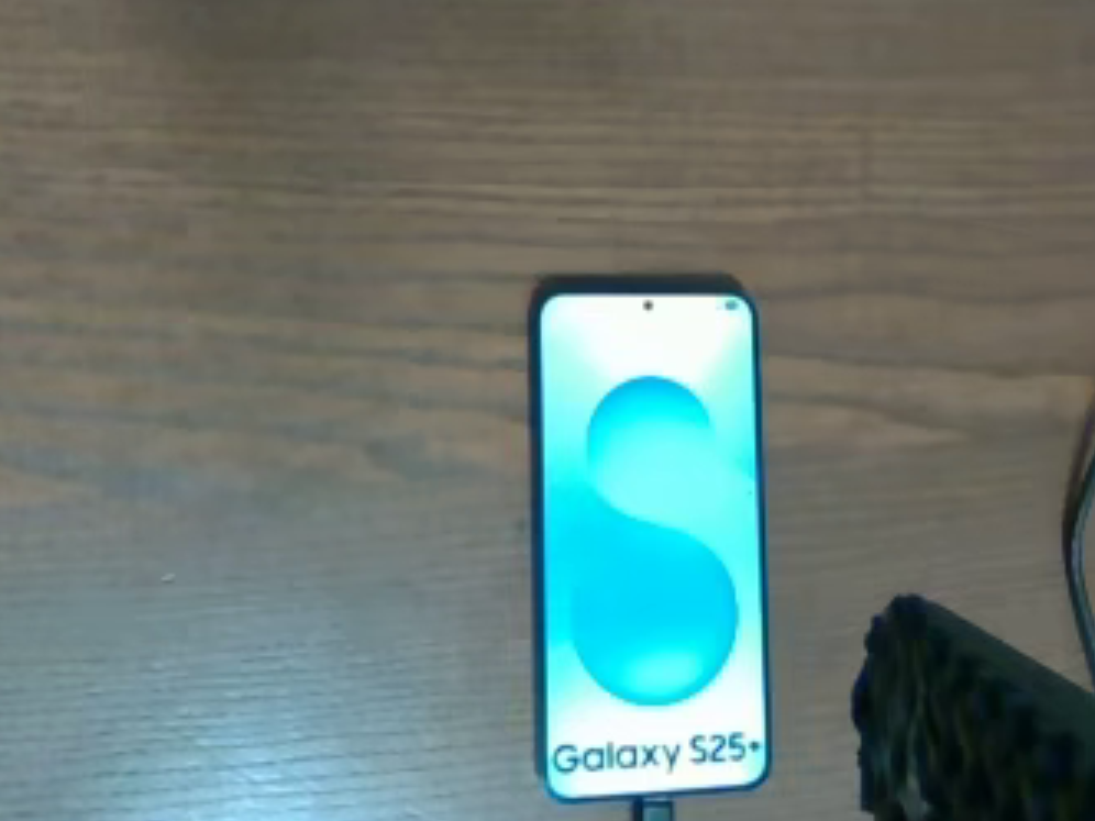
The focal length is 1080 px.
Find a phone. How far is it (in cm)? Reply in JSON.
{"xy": [644, 337], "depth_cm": 34.3}
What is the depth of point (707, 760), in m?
0.335
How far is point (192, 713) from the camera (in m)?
0.316
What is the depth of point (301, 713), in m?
0.321
